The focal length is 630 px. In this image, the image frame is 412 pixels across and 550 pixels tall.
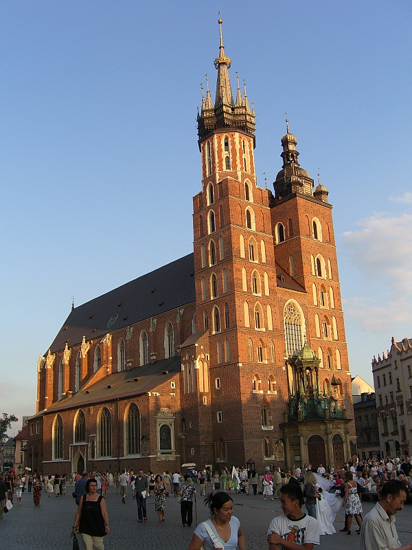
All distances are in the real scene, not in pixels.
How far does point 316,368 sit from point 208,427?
27.1ft

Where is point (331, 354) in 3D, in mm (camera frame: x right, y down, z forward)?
(9244, 5851, 46594)

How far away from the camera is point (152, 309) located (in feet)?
174

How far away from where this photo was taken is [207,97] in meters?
49.2

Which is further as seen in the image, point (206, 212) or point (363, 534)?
point (206, 212)

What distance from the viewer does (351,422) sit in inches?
1745

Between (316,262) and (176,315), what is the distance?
37.8 ft

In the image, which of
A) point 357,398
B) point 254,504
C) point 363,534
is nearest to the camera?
point 363,534

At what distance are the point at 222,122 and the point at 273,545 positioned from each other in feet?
144

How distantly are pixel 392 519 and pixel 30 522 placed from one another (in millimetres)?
16039

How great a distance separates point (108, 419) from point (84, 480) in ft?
97.2

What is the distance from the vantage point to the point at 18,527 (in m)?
17.3

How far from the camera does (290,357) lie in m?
43.6

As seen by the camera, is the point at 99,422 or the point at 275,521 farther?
the point at 99,422

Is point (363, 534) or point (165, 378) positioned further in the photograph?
point (165, 378)

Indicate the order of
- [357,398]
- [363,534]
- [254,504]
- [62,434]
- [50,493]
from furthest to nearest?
1. [357,398]
2. [62,434]
3. [50,493]
4. [254,504]
5. [363,534]

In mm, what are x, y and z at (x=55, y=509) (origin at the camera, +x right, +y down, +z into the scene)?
(-5838, 9098, 24578)

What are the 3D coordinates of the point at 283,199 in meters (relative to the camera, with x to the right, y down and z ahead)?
(6.07, -5.97, 49.66)

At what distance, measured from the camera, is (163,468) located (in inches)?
1603

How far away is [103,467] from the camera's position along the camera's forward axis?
151 ft

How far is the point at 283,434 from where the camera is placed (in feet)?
133

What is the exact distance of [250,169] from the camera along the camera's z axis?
152 ft

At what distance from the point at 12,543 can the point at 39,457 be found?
46.7 metres
